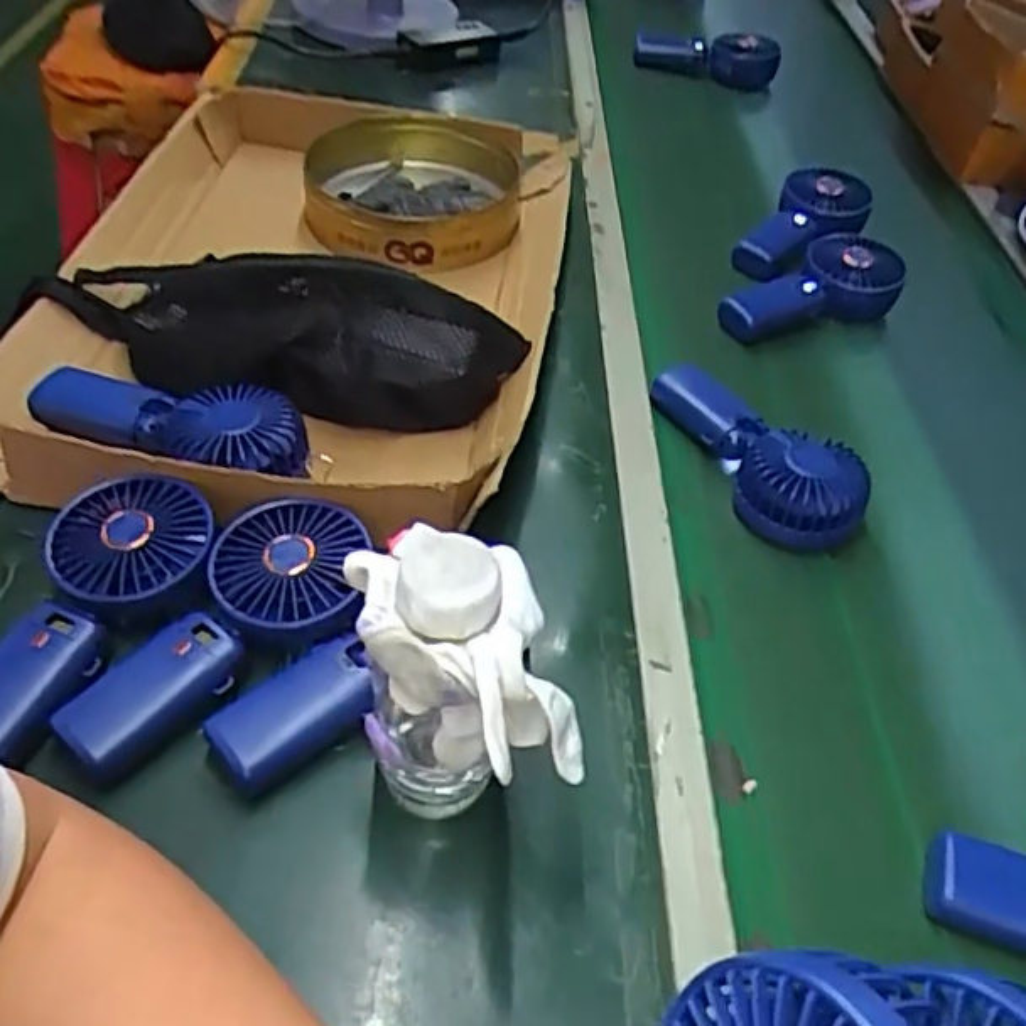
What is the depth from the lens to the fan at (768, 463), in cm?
68.6
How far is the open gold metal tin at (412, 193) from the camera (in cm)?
84.7
